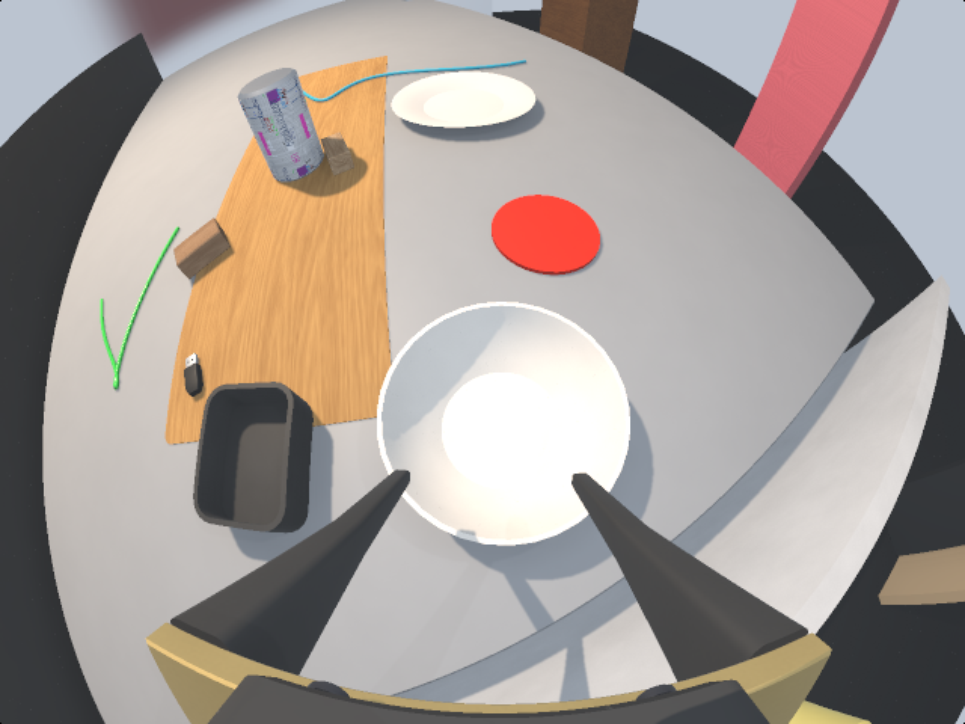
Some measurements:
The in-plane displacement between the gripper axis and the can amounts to 0.207 metres to the left and 0.289 metres up.
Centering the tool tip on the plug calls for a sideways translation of 0.241 metres to the left.
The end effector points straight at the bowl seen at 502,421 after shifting 0.008 metres to the right and 0.012 metres up.
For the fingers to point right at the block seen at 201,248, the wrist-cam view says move up.
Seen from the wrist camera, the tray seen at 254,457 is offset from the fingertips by 0.165 metres to the left.
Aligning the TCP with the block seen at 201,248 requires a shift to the left.
